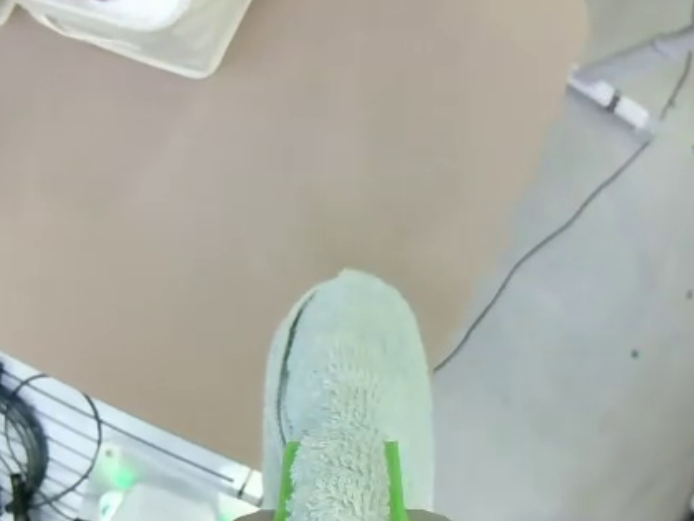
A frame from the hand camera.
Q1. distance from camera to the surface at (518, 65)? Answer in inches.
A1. about 21.7 inches

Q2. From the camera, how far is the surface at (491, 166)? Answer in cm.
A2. about 56.2 centimetres

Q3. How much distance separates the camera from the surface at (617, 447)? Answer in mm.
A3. about 1564 millimetres

